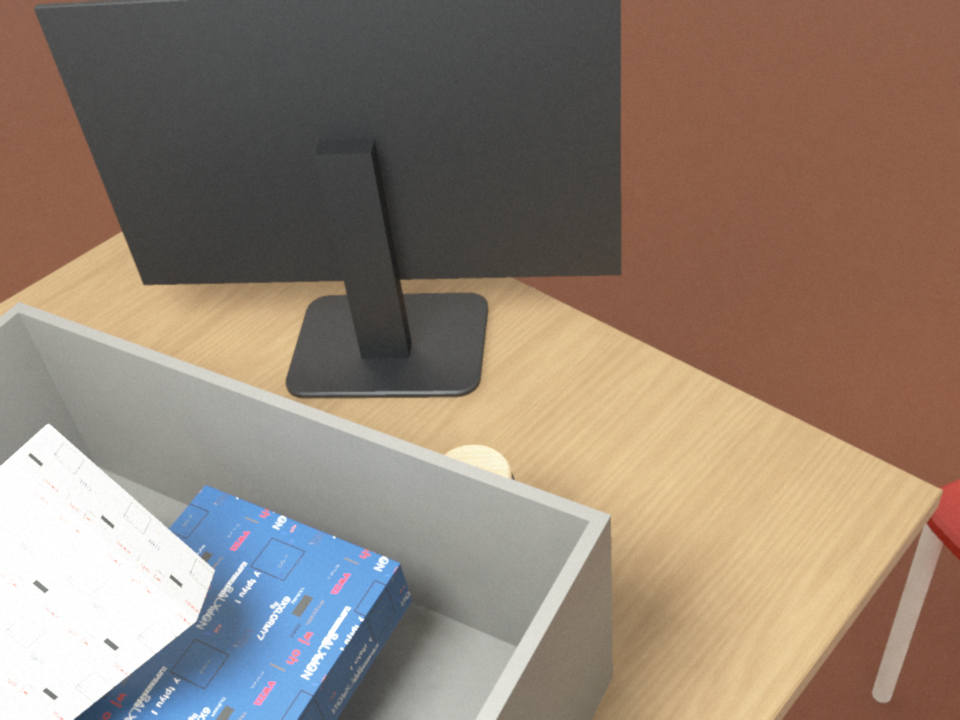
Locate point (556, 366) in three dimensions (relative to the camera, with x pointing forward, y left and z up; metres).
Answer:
(1.189, -0.085, -0.007)

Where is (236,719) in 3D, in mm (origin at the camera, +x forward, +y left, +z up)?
(770, 175, -258)

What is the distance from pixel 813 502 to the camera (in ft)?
3.354

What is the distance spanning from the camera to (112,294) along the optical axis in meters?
1.358

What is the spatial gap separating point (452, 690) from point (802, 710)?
3.089 ft

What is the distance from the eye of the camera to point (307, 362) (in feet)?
3.992

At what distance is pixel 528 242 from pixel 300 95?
274 millimetres

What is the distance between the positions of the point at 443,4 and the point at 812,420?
4.565ft

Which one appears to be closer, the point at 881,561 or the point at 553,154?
the point at 881,561

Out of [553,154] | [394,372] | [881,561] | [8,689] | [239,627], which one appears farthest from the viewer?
[394,372]

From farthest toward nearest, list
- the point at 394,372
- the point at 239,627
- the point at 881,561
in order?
the point at 394,372 → the point at 881,561 → the point at 239,627

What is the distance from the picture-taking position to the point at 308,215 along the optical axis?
3.648ft

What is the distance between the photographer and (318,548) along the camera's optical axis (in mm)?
866

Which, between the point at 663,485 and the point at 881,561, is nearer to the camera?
the point at 881,561

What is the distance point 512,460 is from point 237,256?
370mm

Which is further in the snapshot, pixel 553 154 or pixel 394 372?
pixel 394 372

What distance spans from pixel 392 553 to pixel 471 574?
3.28 inches

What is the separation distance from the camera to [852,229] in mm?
2493

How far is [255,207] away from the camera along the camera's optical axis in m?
1.110

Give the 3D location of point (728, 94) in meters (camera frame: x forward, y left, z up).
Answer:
(2.975, -0.690, 0.737)

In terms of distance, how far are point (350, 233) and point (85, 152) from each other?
2260 mm

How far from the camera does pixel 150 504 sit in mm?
1093

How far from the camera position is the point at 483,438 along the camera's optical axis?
1.121 m
